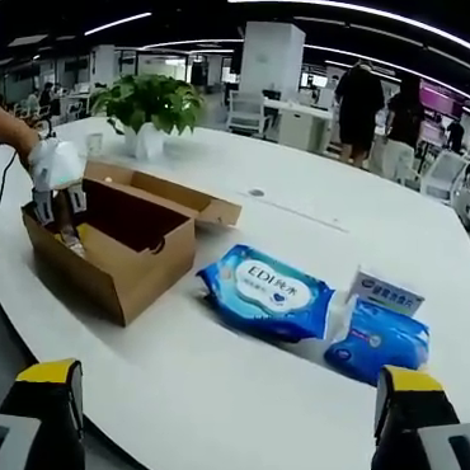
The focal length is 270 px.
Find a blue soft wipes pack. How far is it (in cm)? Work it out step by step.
Position in the image: (261, 295)
Edges: (203, 269), (325, 326)
Span in the image = sqrt((325 - 203)^2 + (326 - 269)^2) = 135 px
Real span: about 17.4 cm
Depth = focal length * real span / span in the image = 270 * 17.4 / 135 = 34.8 cm
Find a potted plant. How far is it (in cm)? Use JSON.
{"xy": [154, 106], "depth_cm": 74.6}
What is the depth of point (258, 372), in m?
0.28
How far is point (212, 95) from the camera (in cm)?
520.5
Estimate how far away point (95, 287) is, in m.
0.31
